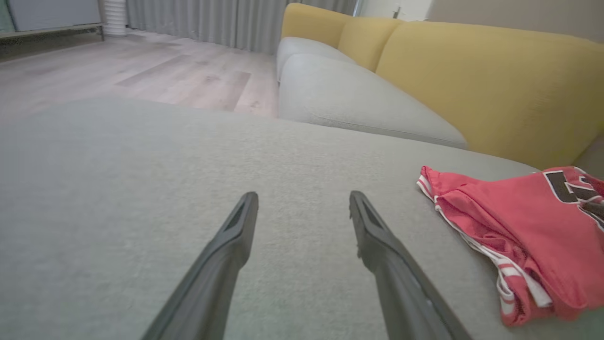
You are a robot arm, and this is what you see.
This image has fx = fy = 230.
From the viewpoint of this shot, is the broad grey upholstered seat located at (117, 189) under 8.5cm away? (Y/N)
N
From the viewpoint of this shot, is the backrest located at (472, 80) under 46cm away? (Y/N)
N
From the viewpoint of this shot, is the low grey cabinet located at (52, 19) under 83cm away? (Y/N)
N
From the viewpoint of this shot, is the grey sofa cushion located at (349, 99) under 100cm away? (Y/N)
Y
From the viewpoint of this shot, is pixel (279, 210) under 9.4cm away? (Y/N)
N
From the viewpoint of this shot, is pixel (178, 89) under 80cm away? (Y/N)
N
